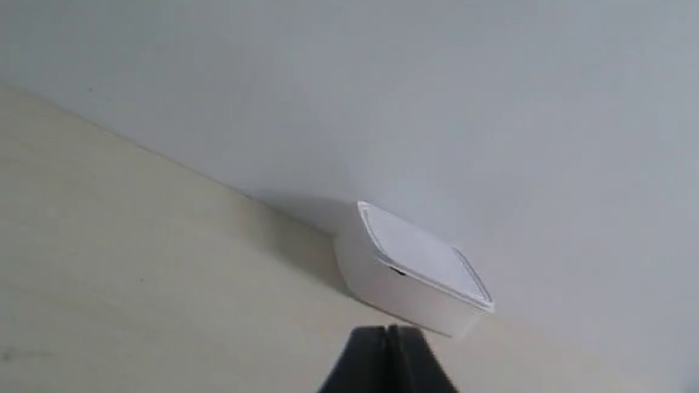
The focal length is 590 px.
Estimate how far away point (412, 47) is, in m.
0.636
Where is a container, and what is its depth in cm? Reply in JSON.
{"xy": [396, 267], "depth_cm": 63.1}
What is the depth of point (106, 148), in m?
0.591
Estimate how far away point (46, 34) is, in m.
0.558
